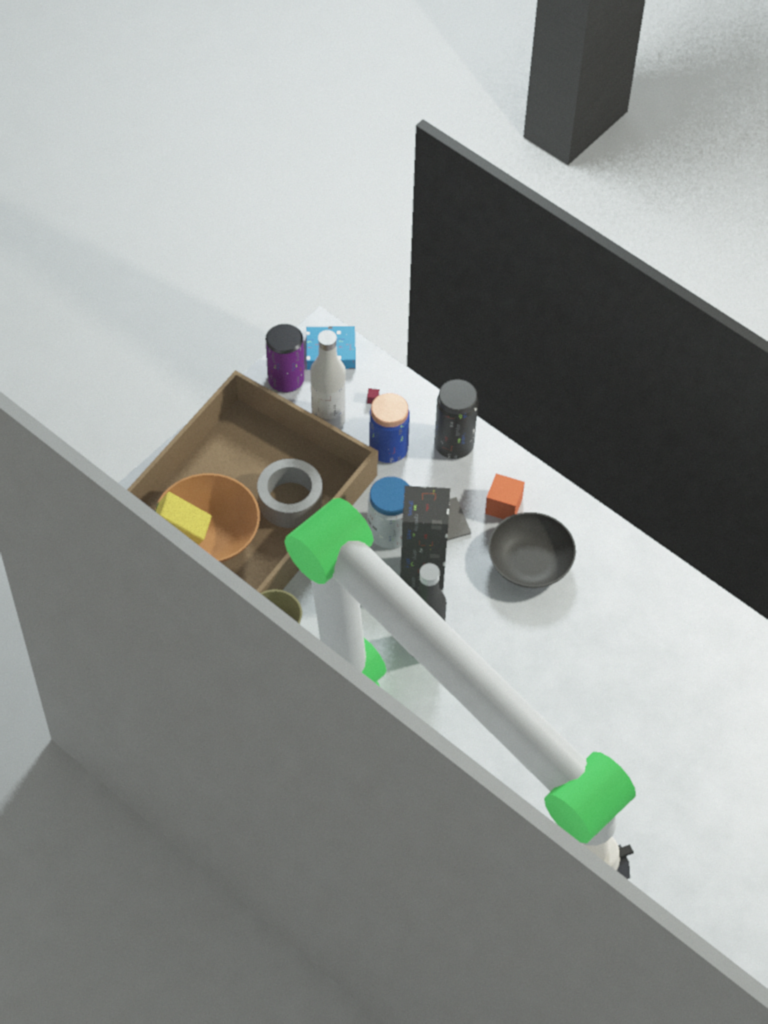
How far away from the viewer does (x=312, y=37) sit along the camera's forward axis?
496.4 centimetres

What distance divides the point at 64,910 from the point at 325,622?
1.031 metres

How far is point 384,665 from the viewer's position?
10.458 ft

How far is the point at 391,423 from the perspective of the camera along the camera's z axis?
11.297ft

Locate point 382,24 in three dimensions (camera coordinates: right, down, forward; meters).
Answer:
(-0.004, -1.188, 4.991)

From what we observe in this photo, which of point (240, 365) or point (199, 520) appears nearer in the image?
point (199, 520)

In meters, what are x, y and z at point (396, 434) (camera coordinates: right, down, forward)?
(0.021, -0.131, 3.469)

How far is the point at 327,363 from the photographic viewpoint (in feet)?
11.268

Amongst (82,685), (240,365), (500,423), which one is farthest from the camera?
(240,365)

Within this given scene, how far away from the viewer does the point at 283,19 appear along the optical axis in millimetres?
4996

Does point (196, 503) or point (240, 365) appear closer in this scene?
point (196, 503)

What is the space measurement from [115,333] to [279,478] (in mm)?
1102

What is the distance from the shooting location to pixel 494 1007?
315.0cm

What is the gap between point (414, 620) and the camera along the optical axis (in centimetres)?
284.8

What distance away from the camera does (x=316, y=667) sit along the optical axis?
8.930 ft

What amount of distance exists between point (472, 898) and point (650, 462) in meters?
1.198

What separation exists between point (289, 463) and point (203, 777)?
54.7cm
